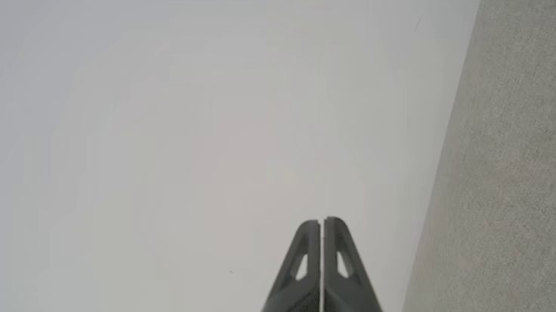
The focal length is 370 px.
closer to camera: the spot at (453,286) or the spot at (224,187)?
Options: the spot at (224,187) | the spot at (453,286)

the spot at (453,286)

closer to camera: the spot at (147,262) or the spot at (517,7)?
Options: the spot at (517,7) | the spot at (147,262)

the spot at (517,7)

closer to camera: the spot at (237,207) or the spot at (180,3)?
Options: the spot at (180,3) | the spot at (237,207)

the spot at (180,3)

Estimate how far the spot at (453,286) lies from the spot at (147,262) in the physical scene.
Options: 221.3cm | 48.4cm | 103.5cm | 22.6cm

48.4cm

Compute the depth of the spot at (513,251) in camera coordinates.
Options: 14.7cm | 9.1cm | 23.8cm

23.8cm

